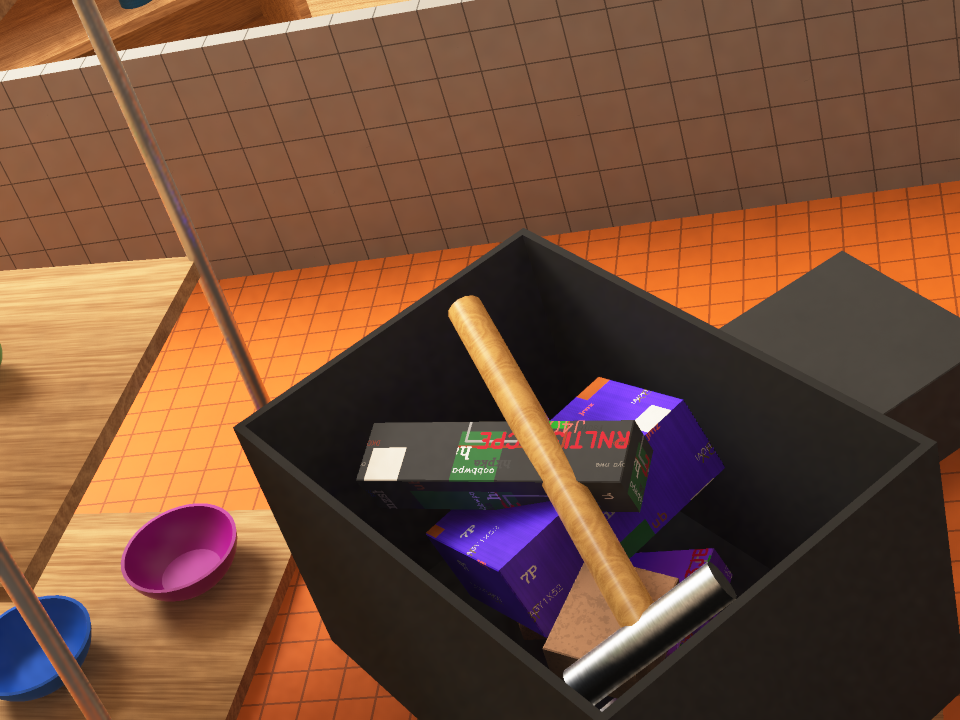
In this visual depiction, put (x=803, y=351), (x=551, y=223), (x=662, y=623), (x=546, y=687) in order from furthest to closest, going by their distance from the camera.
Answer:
(x=551, y=223)
(x=803, y=351)
(x=662, y=623)
(x=546, y=687)

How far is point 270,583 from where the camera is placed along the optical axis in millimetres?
1324

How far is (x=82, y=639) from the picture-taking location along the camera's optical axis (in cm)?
131.3

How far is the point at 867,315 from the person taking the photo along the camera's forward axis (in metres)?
1.286

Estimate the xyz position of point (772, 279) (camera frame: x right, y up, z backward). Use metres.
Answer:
(0.253, 0.070, -1.476)

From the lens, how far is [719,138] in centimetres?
151.8

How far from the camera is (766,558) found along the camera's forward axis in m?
1.215

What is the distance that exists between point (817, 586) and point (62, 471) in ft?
1.534

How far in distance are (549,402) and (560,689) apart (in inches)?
17.26

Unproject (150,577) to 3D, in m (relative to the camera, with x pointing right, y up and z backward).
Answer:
(-0.261, -0.172, -1.350)

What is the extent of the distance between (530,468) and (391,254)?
0.602m

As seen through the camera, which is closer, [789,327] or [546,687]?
[546,687]

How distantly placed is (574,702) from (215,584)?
50.1cm

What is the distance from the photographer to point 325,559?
1.149 meters

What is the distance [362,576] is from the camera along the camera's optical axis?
3.594 ft

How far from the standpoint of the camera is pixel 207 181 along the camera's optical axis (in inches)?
63.76

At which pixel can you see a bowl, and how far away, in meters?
[28, 658], 1.323 meters

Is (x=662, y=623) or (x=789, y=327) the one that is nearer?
(x=662, y=623)
